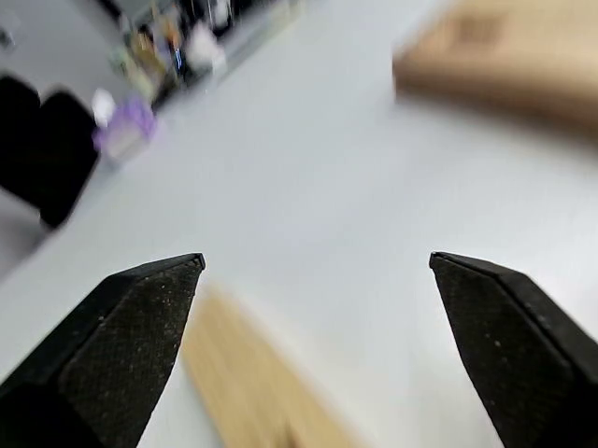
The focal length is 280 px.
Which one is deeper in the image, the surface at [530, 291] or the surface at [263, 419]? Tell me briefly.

The surface at [263, 419] is deeper.

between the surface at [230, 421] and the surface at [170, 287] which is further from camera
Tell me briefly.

I think the surface at [230, 421].

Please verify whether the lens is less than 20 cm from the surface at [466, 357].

Yes.

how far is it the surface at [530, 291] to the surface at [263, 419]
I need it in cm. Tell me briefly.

Looks like 10.6 cm.

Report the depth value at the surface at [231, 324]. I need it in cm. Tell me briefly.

Estimated at 16.0 cm.

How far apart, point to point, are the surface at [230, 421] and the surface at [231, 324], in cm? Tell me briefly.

Close to 5.0 cm.

